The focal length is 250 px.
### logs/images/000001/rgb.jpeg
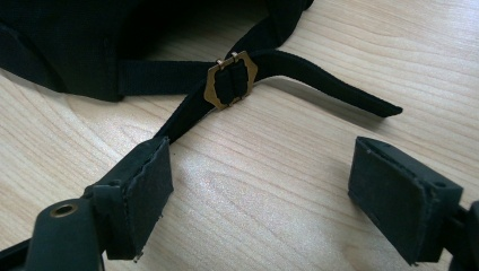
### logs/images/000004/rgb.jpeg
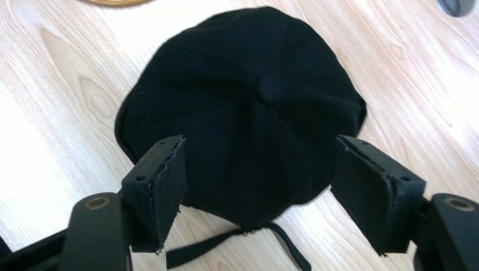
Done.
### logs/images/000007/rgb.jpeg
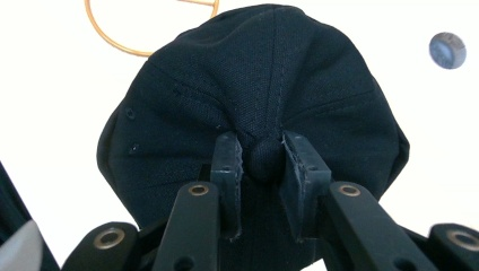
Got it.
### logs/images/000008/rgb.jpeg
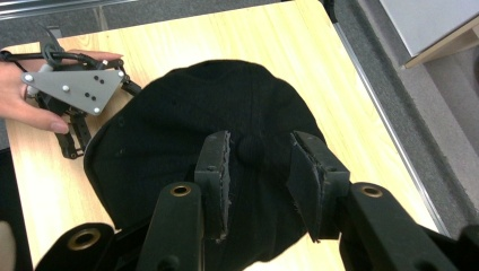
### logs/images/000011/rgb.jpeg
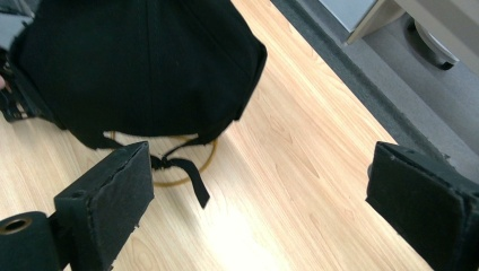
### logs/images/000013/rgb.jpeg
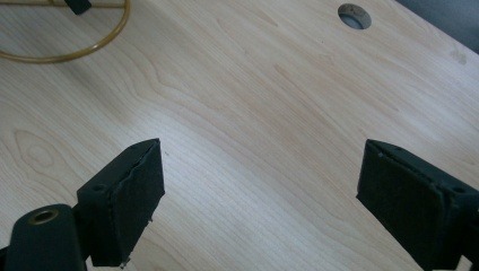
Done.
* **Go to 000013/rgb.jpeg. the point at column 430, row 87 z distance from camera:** 31.1 cm.
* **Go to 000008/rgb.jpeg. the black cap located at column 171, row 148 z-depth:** 16.4 cm.
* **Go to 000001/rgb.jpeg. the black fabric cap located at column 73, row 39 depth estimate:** 10.8 cm.
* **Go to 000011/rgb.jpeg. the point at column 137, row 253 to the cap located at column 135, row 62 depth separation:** 14.6 cm.
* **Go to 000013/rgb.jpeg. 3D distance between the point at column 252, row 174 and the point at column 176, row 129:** 8.3 cm.
